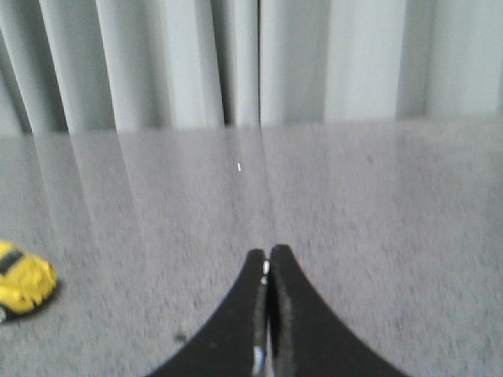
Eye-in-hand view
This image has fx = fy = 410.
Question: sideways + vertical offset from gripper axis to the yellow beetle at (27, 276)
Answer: The gripper should go 0.161m to the left and 0.095m down.

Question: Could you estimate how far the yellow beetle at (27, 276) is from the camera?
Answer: That's 0.276m.

